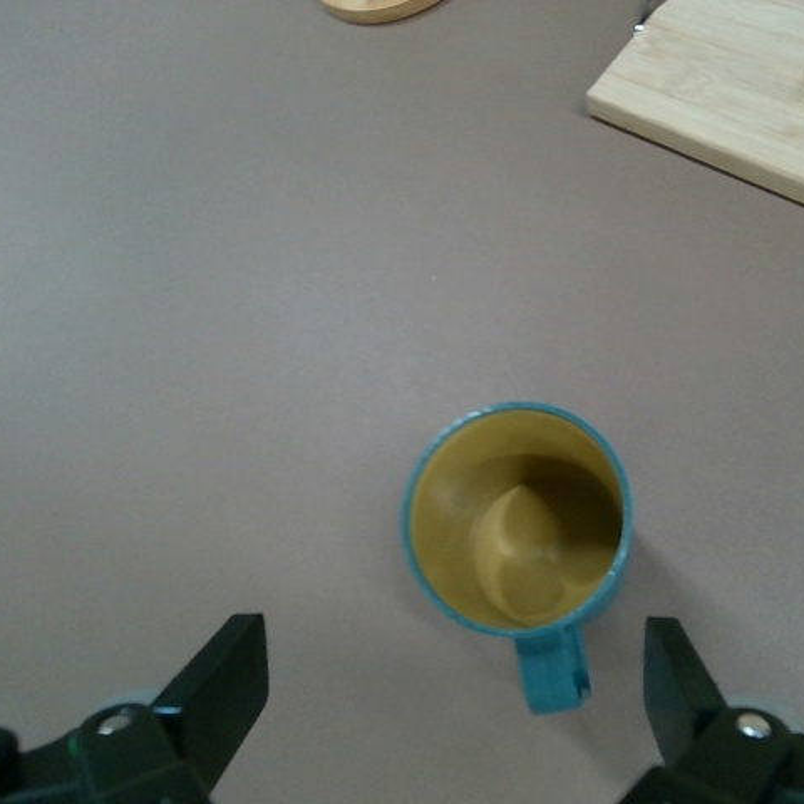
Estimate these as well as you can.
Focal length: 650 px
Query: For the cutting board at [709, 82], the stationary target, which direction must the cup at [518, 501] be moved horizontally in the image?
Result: right
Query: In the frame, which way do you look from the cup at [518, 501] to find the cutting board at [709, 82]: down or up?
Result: up
